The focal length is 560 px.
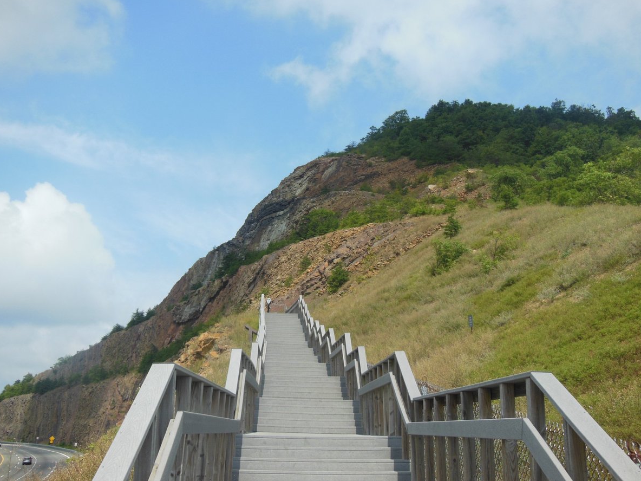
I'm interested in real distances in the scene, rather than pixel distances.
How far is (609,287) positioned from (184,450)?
1204cm

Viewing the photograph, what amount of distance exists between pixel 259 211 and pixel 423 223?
4272 cm

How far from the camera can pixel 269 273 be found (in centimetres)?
4471

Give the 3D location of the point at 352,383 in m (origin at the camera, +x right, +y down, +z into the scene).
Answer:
(0.58, 2.64, 10.40)

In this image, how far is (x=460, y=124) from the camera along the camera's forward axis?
252 ft

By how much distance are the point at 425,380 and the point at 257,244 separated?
5801 centimetres

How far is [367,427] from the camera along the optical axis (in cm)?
831

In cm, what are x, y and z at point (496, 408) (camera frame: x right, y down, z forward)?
(218, 208, 697)

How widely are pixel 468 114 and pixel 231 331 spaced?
2528 inches

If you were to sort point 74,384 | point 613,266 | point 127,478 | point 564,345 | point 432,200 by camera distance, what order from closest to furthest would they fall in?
point 127,478 < point 564,345 < point 613,266 < point 432,200 < point 74,384

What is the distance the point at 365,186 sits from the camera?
63735 millimetres

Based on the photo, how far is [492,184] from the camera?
41.4 metres

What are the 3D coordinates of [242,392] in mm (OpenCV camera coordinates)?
(-977, 1902, 7024)

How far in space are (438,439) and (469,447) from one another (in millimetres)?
751

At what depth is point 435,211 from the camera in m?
38.8

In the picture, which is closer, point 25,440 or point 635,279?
point 635,279

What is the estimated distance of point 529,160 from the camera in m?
60.0

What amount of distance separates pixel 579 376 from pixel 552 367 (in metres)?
0.84

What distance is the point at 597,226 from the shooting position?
727 inches

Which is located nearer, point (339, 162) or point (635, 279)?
point (635, 279)

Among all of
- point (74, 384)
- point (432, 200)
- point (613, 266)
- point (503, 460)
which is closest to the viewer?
point (503, 460)

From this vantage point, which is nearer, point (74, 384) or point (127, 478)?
point (127, 478)

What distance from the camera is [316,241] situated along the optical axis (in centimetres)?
4397
